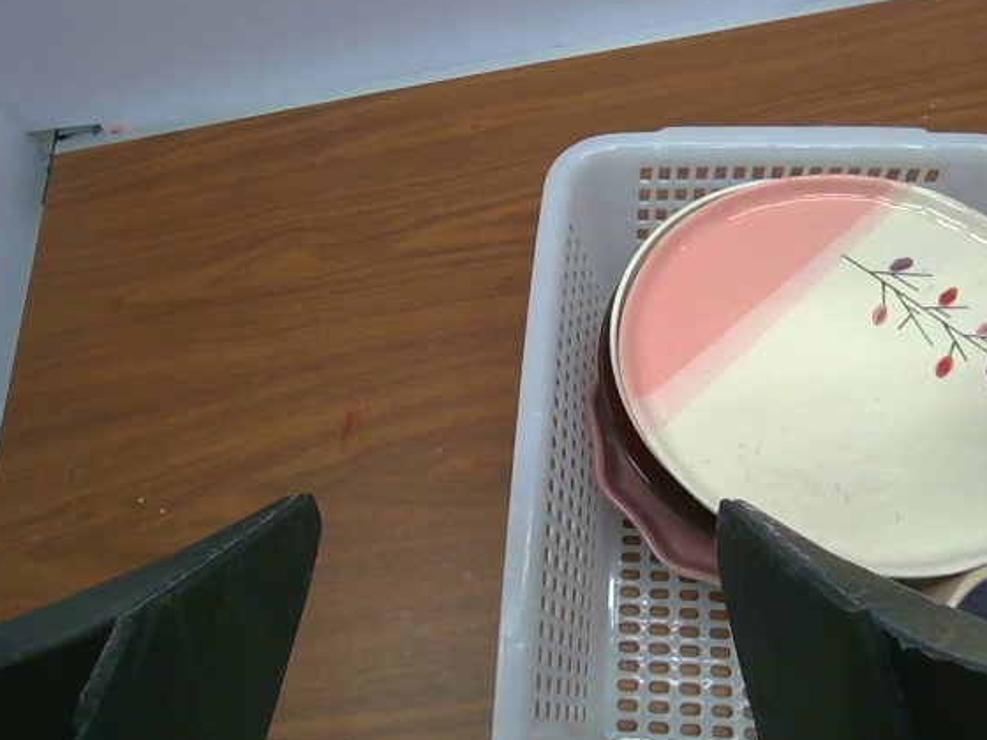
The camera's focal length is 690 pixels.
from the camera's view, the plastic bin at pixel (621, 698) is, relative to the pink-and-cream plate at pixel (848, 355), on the left.
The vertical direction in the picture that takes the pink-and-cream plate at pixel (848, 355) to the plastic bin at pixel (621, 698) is down.
